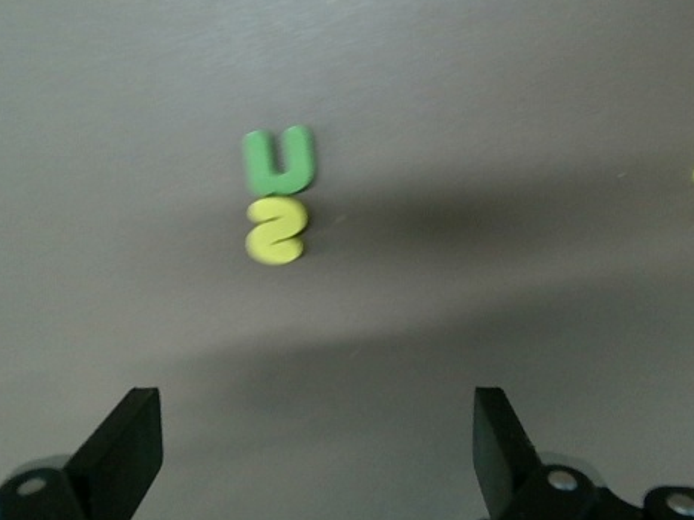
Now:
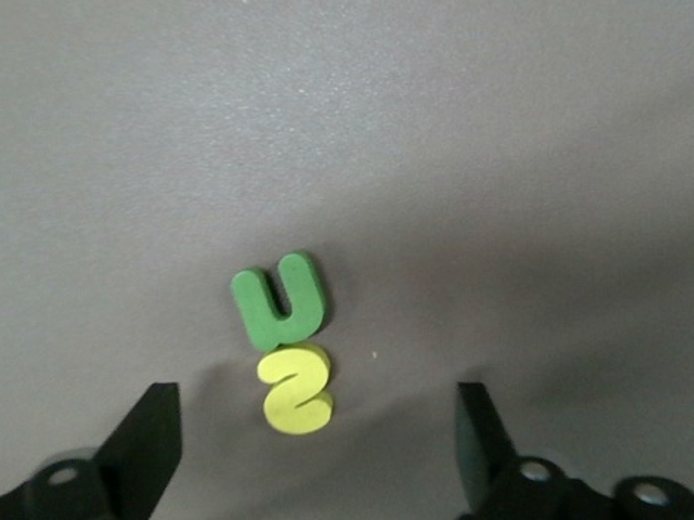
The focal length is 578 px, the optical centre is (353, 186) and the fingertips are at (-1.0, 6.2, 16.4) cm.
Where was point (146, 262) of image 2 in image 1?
[174, 108]
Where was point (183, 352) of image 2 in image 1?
[191, 186]
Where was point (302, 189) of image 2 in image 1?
[315, 78]
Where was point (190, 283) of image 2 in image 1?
[209, 132]
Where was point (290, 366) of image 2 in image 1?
[275, 212]
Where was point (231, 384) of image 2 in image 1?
[224, 217]
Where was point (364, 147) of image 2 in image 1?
[370, 58]
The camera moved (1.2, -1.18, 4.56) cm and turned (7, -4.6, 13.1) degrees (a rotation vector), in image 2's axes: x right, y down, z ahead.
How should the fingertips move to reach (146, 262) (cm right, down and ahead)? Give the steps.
In image 1: (174, 108)
Lens distortion: small
With the camera's turn undone = (174, 108) rotated by (-7, 4.6, -13.1) degrees = (219, 216)
Shift in x = 219 − 146 = 73 px
Pixels from centre = 219 − 353 = -134 px
Depth = (focal length × move right − pixels from centre × move ahead) / shift = (578 × 1.2 − (-134) × 4.56) / 73 = (693.6 − (-611.04)) / 73 = 1304.64 / 73 = 17.9 cm
Right of the camera = (x − centre x) × depth / focal length = (146 − 353) × 17.9 / 578 = -6.4 cm
Down from the camera = (y − centre y) × depth / focal length = (262 − 186) × 17.9 / 578 = 2.4 cm
Offset = (right, down, depth) − fingertips = (-6.4, 2.4, 17.9) − (-1.0, 6.2, 16.4) = (-5.4, -3.8, 1.5) cm
If I closed now, would that point be between the fingertips? no
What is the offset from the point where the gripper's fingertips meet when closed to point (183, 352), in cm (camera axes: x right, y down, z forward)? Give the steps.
In image 1: (191, 186)
Lens distortion: small
With the camera's turn undone = (191, 186) rotated by (-7, 4.6, -13.1) degrees = (250, 287)
Shift in x = 250 − 183 = 67 px
Pixels from centre = 250 − 353 = -103 px
Depth = (focal length × move right − pixels from centre × move ahead) / shift = (578 × 1.2 − (-103) × 4.56) / 67 = (693.6 − (-469.68)) / 67 = 1163.28 / 67 = 17.4 cm
Right of the camera = (x − centre x) × depth / focal length = (183 − 353) × 17.4 / 578 = -5.1 cm
Down from the camera = (y − centre y) × depth / focal length = (352 − 186) × 17.4 / 578 = 5.0 cm
Offset = (right, down, depth) − fingertips = (-5.1, 5.0, 17.4) − (-1.0, 6.2, 16.4) = (-4.1, -1.2, 1.0) cm
If I closed now, would that point be between the fingertips? maybe
